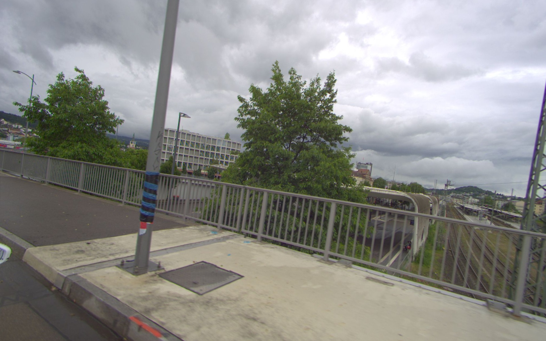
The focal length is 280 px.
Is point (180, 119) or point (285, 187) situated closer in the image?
point (285, 187)

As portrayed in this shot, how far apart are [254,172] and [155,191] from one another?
7047 mm

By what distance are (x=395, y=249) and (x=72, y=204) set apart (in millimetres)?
37527

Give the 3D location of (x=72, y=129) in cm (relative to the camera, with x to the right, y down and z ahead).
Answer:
(-1044, -243, 1451)

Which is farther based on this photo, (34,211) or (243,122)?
(243,122)

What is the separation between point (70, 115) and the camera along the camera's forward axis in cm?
1184

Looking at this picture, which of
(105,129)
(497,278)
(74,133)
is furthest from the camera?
(497,278)

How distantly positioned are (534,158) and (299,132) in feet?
26.5

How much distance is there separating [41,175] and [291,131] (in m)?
9.54

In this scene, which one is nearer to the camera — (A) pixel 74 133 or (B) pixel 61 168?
(B) pixel 61 168

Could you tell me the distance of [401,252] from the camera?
120ft

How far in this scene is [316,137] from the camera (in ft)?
38.1

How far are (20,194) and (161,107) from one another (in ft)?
25.4

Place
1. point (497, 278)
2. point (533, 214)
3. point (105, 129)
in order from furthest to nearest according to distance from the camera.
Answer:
point (497, 278) → point (105, 129) → point (533, 214)

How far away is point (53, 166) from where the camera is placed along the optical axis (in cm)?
1027

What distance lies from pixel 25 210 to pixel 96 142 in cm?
834

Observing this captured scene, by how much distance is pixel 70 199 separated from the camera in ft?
25.7

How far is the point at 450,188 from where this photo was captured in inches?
1720

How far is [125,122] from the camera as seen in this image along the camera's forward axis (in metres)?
14.0

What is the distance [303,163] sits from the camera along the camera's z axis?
10.7 metres

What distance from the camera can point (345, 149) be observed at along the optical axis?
1334 centimetres

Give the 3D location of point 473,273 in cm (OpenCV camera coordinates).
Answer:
(2395, 1103, 3374)

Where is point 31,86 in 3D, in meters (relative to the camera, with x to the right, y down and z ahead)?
(-25.07, -9.12, 29.01)
